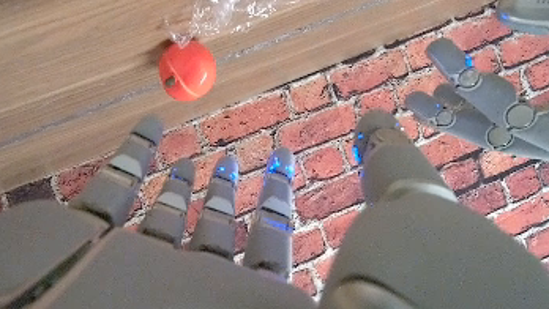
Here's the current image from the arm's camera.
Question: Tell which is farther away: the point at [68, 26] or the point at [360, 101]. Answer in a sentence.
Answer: As for the point at [68, 26] and the point at [360, 101], the farther away is the point at [360, 101].

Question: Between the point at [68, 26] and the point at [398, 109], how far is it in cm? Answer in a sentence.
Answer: The actual distance between the point at [398, 109] and the point at [68, 26] is close to 69.9 centimeters.

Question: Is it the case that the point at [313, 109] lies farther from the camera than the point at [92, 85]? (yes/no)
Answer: yes

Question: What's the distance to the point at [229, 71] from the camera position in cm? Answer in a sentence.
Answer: From the viewpoint of this photo, the point at [229, 71] is 52.1 centimeters away.

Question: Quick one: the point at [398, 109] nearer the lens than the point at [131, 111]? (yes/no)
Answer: no

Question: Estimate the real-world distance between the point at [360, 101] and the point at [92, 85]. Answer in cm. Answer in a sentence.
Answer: Going straight from the point at [360, 101] to the point at [92, 85] covers 57.3 centimeters.

